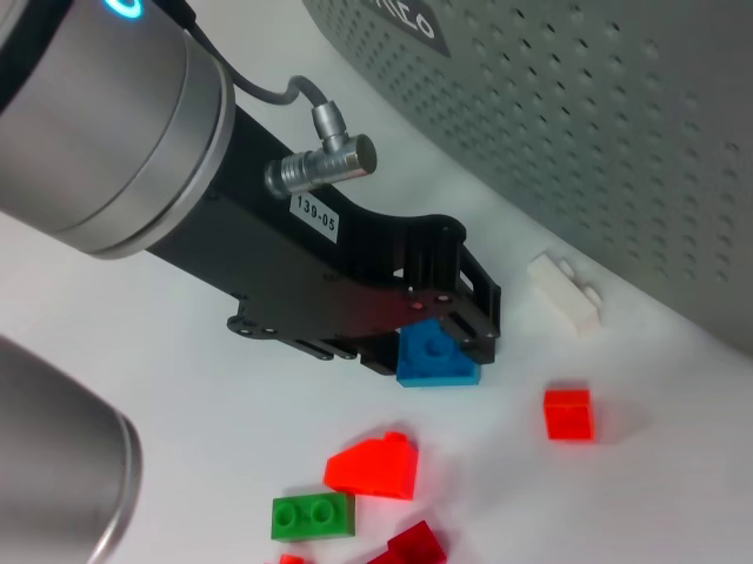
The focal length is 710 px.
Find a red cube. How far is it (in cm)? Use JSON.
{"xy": [568, 414], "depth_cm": 25.5}
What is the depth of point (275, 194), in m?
0.178
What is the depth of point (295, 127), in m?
0.383
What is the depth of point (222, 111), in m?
0.159
